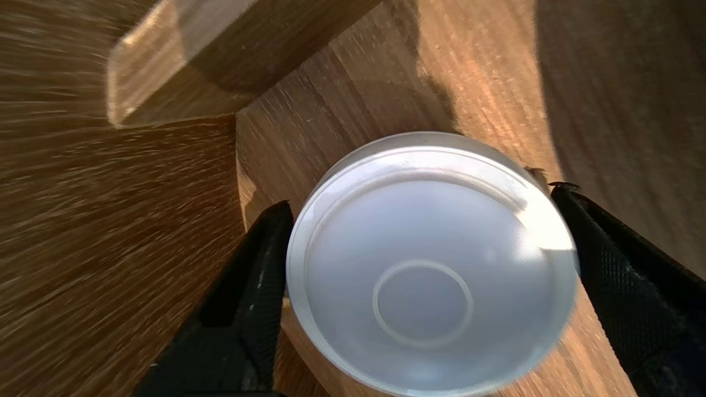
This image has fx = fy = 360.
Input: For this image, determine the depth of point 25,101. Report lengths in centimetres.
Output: Point 25,101 appears at a camera distance of 7.8 centimeters.
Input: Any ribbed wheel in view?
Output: No
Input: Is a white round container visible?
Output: Yes
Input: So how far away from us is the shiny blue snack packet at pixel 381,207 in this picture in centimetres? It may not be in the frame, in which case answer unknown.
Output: unknown
